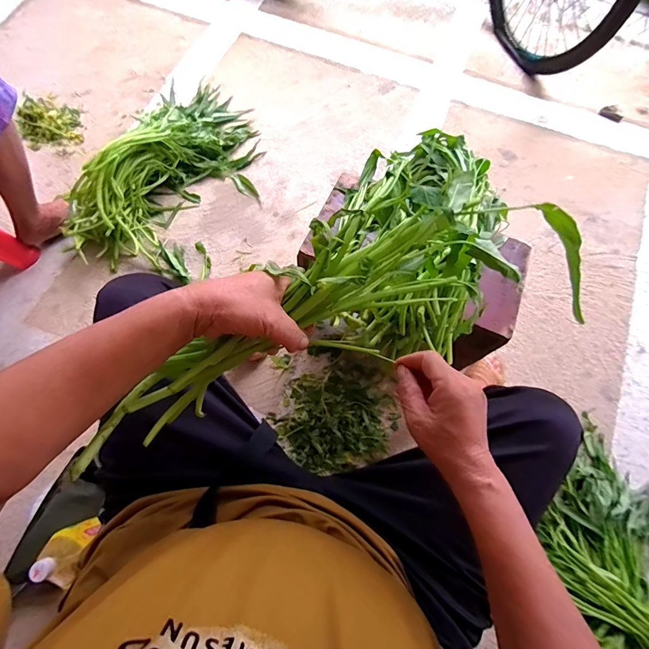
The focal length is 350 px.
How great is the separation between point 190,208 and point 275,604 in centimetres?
100.6

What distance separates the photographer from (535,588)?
25.5 cm

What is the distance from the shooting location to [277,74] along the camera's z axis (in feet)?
3.964

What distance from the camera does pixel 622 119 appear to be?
1181 millimetres

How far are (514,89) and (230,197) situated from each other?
3.462ft

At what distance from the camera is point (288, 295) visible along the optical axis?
325 mm

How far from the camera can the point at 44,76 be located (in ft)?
3.741

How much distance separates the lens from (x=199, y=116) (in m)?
1.073

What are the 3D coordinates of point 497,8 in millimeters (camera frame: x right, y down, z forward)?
(625, -1143, 1285)

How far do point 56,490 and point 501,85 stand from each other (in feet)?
5.702

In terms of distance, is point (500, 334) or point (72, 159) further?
point (72, 159)

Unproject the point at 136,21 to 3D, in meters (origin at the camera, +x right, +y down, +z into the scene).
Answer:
(-0.655, -1.056, 1.237)

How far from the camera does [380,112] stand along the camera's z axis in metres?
1.177

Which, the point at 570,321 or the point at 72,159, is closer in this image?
the point at 570,321

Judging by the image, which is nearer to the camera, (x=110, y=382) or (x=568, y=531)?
(x=110, y=382)

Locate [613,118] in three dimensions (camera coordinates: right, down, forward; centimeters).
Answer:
(95.6, -68.2, 117.2)

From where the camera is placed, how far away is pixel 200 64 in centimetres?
121.0

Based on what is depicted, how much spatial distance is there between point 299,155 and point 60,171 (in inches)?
27.99

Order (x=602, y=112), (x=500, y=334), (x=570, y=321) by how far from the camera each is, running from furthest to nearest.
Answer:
(x=602, y=112) > (x=570, y=321) > (x=500, y=334)

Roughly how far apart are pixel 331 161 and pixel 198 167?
1.322 ft

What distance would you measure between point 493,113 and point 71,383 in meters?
1.419

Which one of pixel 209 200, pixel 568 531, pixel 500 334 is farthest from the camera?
pixel 209 200

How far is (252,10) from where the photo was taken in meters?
1.310
